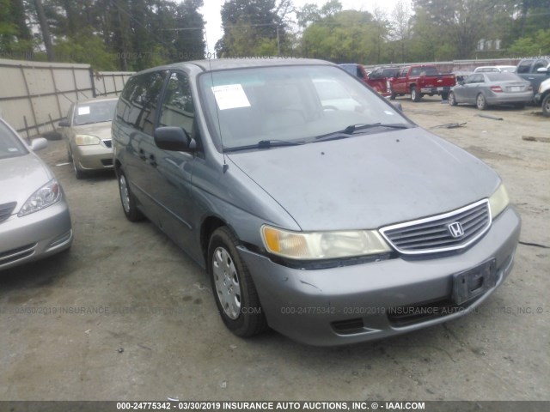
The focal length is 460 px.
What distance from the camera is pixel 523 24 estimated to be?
51594mm

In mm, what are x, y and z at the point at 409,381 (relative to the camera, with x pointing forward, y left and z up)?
(2521, -732, -956)

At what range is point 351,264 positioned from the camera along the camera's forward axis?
7.82 ft

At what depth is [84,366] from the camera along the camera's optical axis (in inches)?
112

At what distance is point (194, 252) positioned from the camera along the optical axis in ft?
11.6

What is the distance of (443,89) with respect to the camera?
20641 mm

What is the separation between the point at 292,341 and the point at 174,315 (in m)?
0.95

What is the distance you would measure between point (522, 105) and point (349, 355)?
16453mm

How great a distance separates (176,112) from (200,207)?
39.8 inches

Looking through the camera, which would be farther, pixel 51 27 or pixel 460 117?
pixel 51 27

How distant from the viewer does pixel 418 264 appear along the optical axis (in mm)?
2414

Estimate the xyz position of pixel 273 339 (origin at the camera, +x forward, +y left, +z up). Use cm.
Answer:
(299, 1, -86)

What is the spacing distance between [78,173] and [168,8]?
58306mm

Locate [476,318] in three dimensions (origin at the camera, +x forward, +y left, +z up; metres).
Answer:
(3.06, -1.33, -0.74)

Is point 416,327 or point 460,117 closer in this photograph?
point 416,327

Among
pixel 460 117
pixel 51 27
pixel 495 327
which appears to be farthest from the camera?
pixel 51 27

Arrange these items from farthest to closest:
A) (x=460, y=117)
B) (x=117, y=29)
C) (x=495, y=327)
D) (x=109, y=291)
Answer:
(x=117, y=29), (x=460, y=117), (x=109, y=291), (x=495, y=327)

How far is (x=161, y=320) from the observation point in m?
3.33

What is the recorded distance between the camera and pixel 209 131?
3246 mm

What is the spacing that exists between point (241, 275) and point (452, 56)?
57549 millimetres

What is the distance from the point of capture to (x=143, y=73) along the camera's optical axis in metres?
5.05

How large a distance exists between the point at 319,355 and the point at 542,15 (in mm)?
60710

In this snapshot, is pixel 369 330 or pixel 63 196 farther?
pixel 63 196
